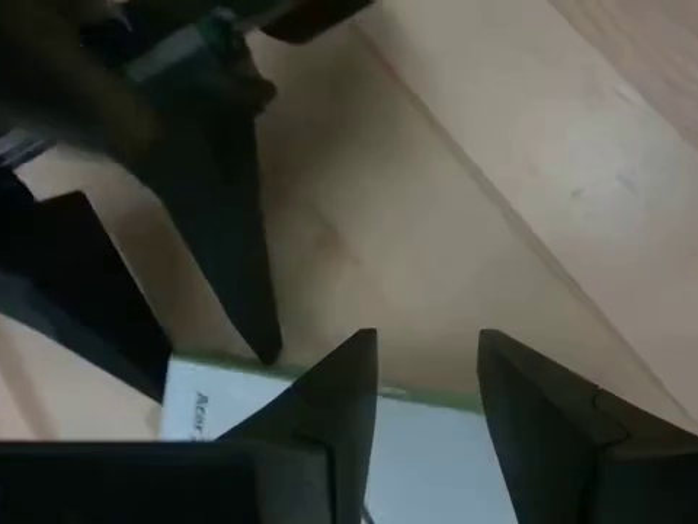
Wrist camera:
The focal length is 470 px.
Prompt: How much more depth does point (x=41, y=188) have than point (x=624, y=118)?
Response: 6.5cm

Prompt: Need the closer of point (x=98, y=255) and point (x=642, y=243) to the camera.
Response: Point (x=642, y=243)

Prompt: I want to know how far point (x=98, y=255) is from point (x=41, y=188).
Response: 5.5cm

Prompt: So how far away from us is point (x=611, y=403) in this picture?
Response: 6.7cm

